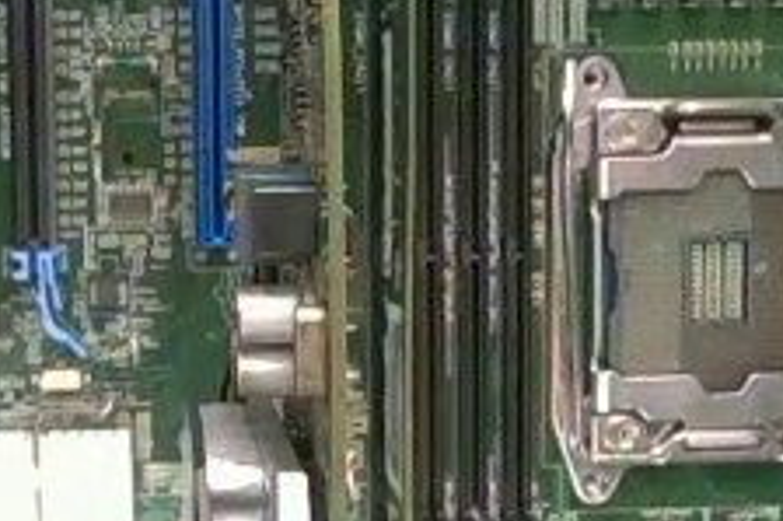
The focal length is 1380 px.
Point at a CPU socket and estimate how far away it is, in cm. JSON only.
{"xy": [714, 218], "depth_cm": 31.5}
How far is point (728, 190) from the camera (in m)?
0.315
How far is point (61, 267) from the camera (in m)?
0.310
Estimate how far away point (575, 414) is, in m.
0.318
